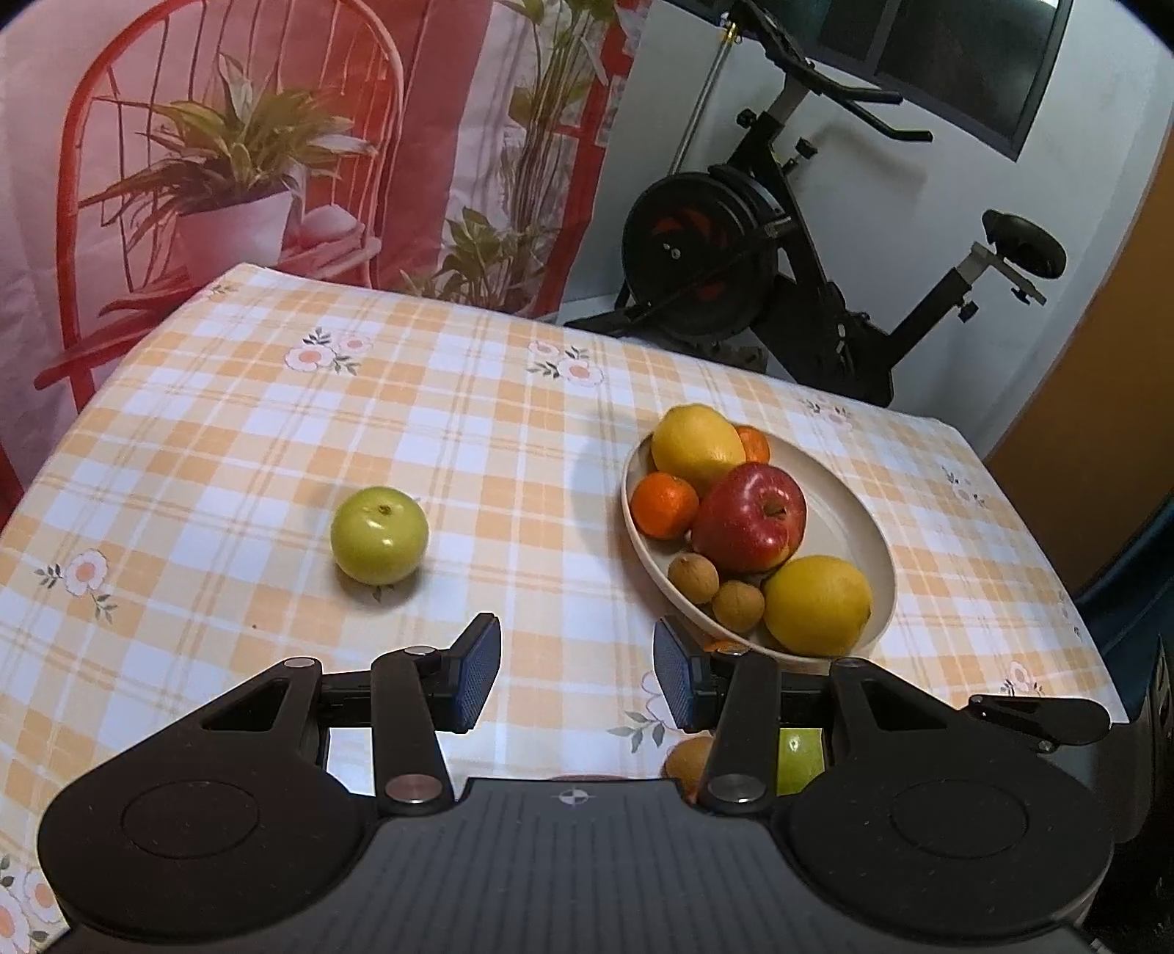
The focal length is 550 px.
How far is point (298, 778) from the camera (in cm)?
5.6
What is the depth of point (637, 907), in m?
0.040
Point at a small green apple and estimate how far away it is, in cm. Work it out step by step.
Pixel: (380, 534)
Edge pixels: (358, 583), (398, 490)
Size in the image = sqrt((398 - 358)**2 + (583 - 490)**2) = 101 px
Real size ~ 4.7 cm
Depth = focal length * real size / size in the image = 550 * 4.7 / 101 = 25.6 cm
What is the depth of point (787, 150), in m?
1.068
